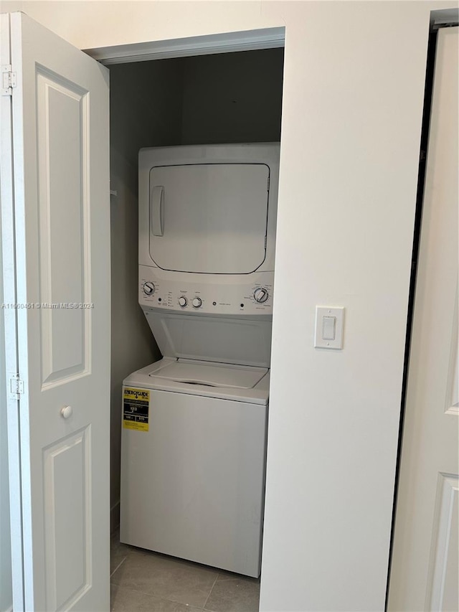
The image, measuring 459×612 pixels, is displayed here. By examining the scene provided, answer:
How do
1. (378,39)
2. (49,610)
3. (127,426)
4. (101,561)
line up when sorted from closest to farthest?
(378,39), (49,610), (101,561), (127,426)

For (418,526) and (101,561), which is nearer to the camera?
(418,526)

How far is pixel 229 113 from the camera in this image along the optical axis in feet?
8.98

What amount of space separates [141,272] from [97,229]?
0.67 meters

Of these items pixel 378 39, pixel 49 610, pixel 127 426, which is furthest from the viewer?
pixel 127 426

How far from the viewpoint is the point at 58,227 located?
130 centimetres

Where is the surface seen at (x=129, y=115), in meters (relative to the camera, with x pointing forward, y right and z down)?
(2.22, -0.50, -0.95)

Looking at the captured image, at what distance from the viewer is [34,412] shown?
1.24 metres

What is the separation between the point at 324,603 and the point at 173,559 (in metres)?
0.97

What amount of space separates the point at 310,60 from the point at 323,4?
0.14 metres

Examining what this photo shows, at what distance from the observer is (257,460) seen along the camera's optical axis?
1848mm

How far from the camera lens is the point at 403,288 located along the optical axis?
1.20 meters

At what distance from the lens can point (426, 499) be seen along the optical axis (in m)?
1.28

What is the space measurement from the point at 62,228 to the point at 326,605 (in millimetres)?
1379

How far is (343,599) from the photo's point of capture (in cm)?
133

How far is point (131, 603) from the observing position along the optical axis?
1.82 meters

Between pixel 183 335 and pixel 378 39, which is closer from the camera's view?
pixel 378 39

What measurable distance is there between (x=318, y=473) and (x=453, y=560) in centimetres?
45

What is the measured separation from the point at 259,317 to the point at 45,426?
3.36ft

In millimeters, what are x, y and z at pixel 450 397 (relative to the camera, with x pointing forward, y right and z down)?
(1238, 616, 254)

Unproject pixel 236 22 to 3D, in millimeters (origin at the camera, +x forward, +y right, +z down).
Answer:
(1227, 19, -781)

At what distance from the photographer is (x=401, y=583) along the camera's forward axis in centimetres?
132

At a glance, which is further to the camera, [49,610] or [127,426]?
[127,426]
